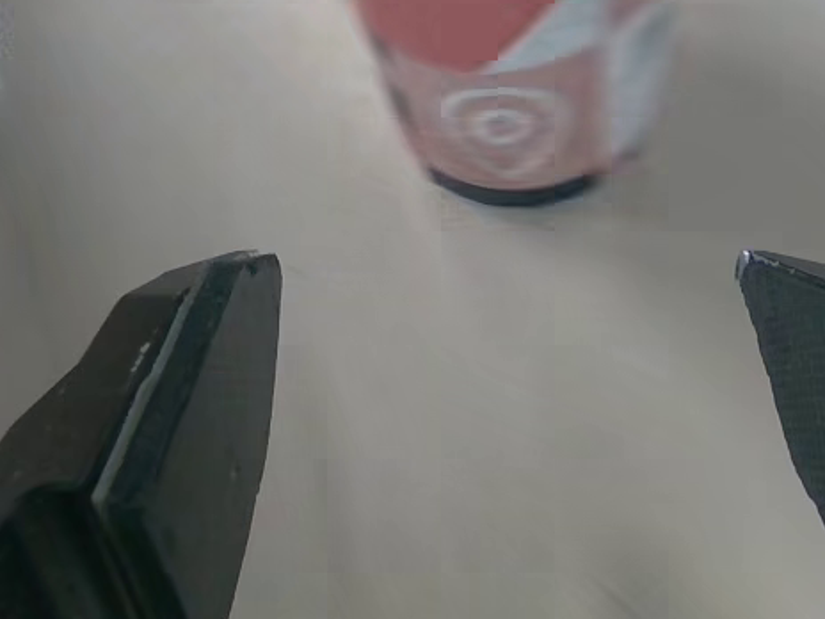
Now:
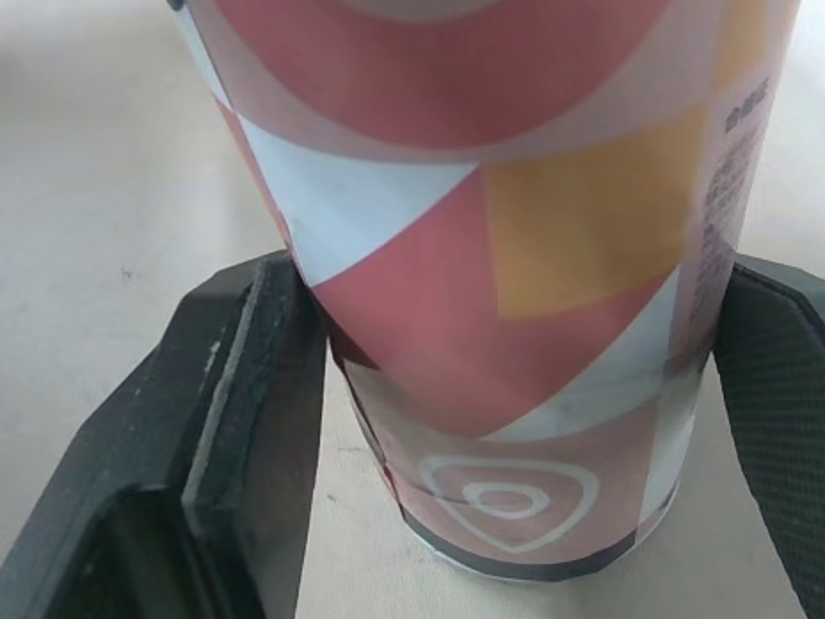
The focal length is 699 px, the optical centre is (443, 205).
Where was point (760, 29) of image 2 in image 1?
out of view
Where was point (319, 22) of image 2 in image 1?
out of view
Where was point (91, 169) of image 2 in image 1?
out of view
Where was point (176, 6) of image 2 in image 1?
out of view
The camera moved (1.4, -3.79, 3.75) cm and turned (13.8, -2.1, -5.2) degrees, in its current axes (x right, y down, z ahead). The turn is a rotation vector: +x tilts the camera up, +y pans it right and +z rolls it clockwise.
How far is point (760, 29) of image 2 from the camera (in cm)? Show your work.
Match in image 1: out of view, so can't triangulate
Depth by eye ≈ 5.6 cm
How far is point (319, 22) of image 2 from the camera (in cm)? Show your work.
Match in image 1: out of view, so can't triangulate
Depth by eye ≈ 5.2 cm
